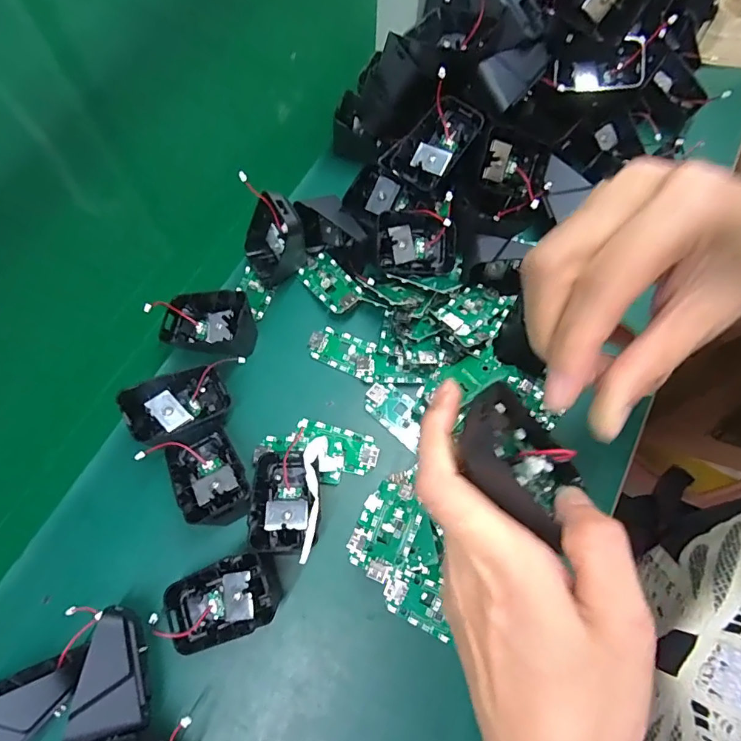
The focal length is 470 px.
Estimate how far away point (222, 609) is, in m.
0.281
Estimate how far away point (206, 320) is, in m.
0.344
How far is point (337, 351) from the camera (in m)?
0.363
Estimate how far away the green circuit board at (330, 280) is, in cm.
38.3
